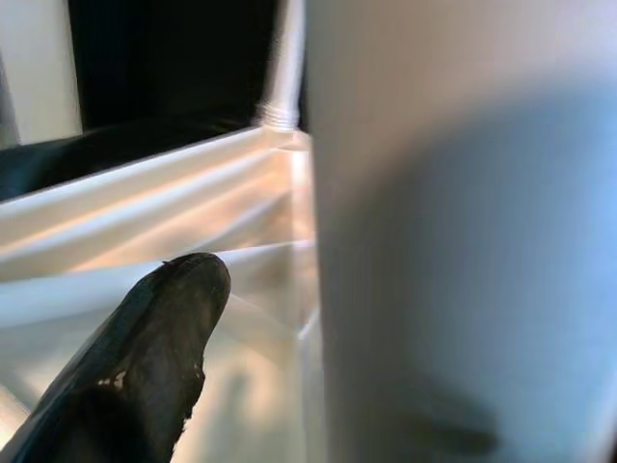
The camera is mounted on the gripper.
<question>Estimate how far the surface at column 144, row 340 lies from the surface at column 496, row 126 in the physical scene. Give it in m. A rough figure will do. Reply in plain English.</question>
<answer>Roughly 0.06m.</answer>
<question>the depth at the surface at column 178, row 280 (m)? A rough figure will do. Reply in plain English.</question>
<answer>Roughly 0.08m from the viewpoint.</answer>
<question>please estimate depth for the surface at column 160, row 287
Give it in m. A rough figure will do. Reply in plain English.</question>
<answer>The surface at column 160, row 287 sits about 0.07m away.</answer>
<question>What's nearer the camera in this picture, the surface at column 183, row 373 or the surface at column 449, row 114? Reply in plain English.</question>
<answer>The nearer one is the surface at column 449, row 114.</answer>
